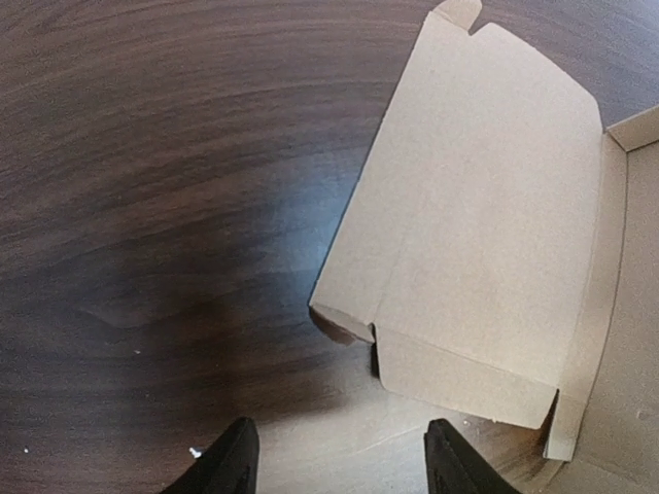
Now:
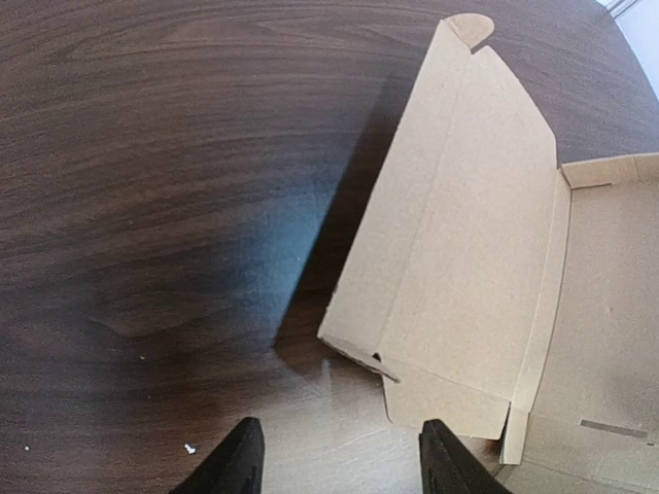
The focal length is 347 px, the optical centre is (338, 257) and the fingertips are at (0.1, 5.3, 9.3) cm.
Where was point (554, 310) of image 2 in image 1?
[613, 287]
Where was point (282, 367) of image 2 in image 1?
[299, 360]
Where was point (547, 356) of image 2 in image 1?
[606, 339]
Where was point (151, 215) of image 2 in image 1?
[142, 187]
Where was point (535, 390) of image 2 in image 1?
[593, 378]
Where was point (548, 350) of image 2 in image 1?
[607, 332]
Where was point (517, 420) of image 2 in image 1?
[568, 411]
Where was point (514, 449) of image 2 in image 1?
[563, 442]
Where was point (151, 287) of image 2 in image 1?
[144, 271]
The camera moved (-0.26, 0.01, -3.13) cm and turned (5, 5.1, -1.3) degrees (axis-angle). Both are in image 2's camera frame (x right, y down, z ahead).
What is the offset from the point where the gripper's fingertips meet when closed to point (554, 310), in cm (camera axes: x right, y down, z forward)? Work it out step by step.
In image 1: (613, 287)
Lens distortion: too large to triangulate
Depth by eye ≈ 22.5 cm
Right of the camera ≈ 16.3 cm
Down from the camera ≈ 4.0 cm
From the fingertips = (right, down, depth) − fingertips = (16.3, 4.0, 22.5) − (0.1, 5.3, 9.3) = (16.2, -1.3, 13.2) cm
Is that point where the fingertips would close? no
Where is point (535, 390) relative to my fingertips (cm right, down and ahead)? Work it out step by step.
In image 1: (593, 378)
Lens distortion: too large to triangulate
Depth by eye ≈ 21.0 cm
Right of the camera ≈ 14.3 cm
Down from the camera ≈ 9.6 cm
From the fingertips = (right, down, depth) − fingertips = (14.3, 9.6, 21.0) − (0.1, 5.3, 9.3) = (14.2, 4.3, 11.7) cm
Is that point where the fingertips would close? no
